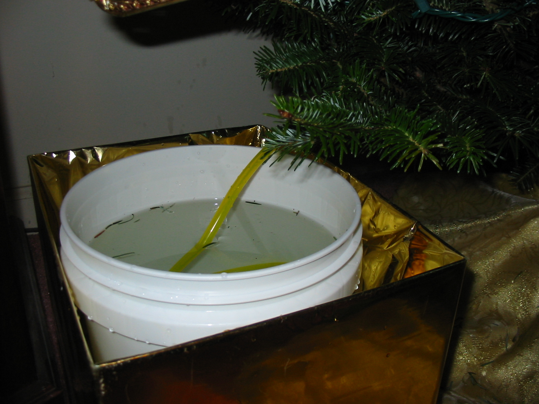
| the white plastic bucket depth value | 595 millimetres |
